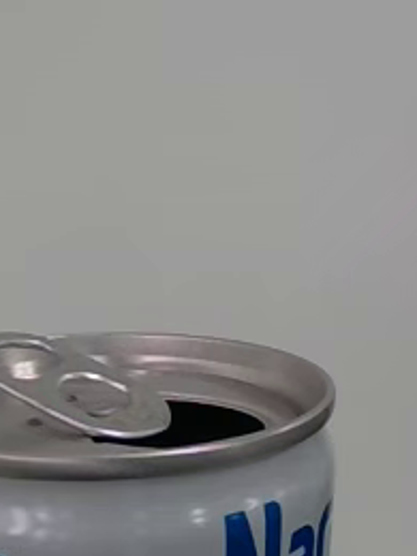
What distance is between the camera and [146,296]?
0.279 meters

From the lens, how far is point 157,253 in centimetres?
27.8

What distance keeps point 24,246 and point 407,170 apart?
0.647 ft

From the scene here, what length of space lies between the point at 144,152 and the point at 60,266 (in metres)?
0.045

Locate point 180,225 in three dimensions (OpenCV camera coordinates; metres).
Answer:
(-0.010, -0.017, 0.285)

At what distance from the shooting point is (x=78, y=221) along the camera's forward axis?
25.3cm

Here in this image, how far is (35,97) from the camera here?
0.235 metres

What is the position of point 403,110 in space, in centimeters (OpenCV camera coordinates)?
(7.8, -6.6, 36.6)

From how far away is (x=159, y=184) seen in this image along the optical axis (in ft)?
0.898

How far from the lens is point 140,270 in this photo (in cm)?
27.5

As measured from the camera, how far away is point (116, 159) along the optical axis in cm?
25.9

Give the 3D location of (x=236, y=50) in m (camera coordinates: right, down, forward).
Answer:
(0.008, -0.072, 0.288)

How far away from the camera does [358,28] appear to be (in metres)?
0.334

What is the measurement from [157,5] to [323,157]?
0.100 meters

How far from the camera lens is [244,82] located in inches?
11.59
